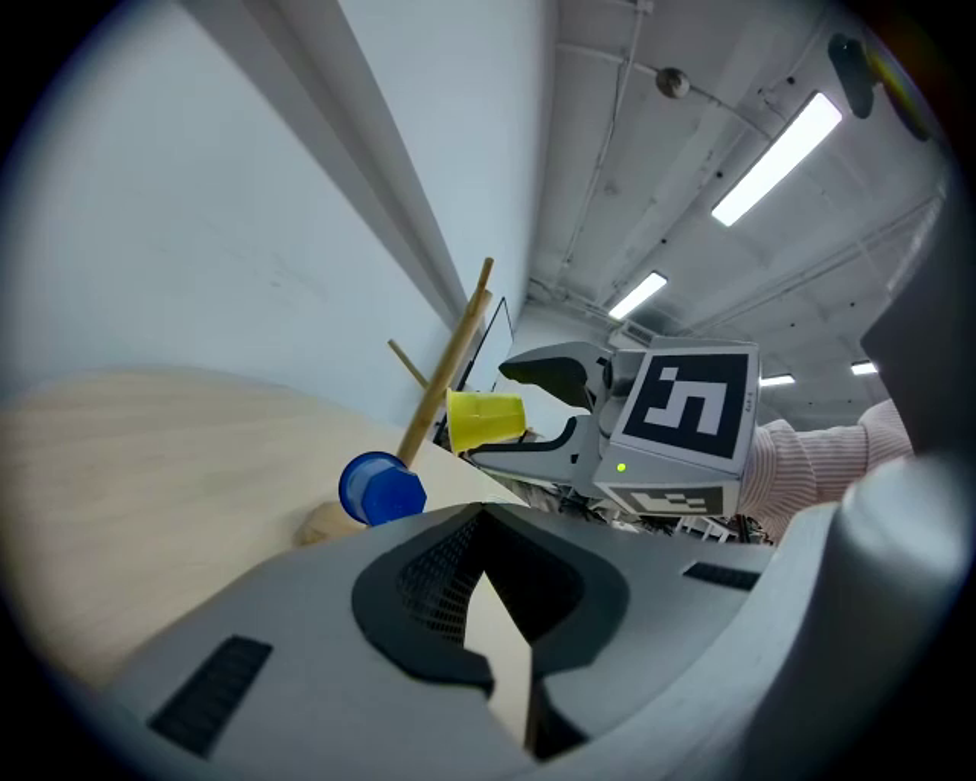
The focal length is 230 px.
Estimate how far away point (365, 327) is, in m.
0.905
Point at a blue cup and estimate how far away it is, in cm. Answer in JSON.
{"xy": [382, 491], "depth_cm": 14.7}
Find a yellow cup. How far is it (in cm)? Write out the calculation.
Pixel: (479, 418)
Endpoints: (449, 421), (525, 421)
Size in pixels = 525 - 449 = 76 px
Real size ~ 7.7 cm
Depth = focal length * real size / size in pixels = 230 * 7.7 / 76 = 23.3 cm
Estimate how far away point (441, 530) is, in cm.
7.9
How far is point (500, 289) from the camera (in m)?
2.133
